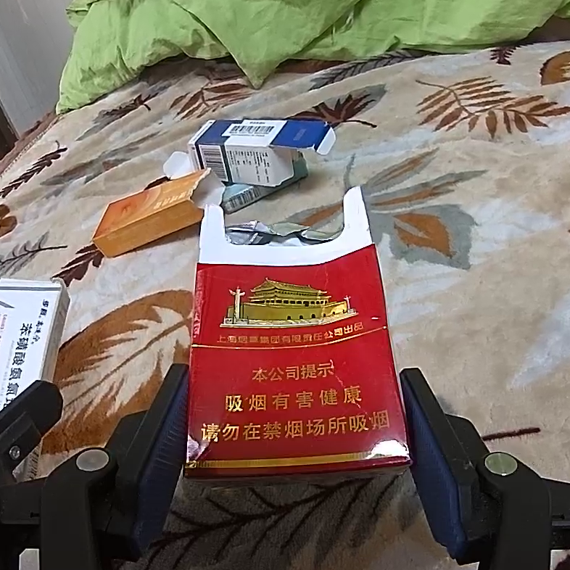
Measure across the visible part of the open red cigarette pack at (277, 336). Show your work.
Physical size ≈ 5.2 cm
Endpoints: (191, 344), (388, 328)
Size in the image = √((388 - 191)² + (344 - 328)²) = 198 px
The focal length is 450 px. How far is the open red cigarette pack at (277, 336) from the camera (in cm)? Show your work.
Depth = focal length × physical size / size in the image = 450 × 5.2 / 198 = 11.8 cm
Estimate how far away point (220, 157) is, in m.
0.338
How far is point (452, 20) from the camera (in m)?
0.510
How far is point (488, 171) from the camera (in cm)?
30.0
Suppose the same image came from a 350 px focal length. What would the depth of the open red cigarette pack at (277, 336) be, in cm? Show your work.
Depth = focal length × physical size / size in the image = 350 × 5.2 / 198 = 9.2 cm
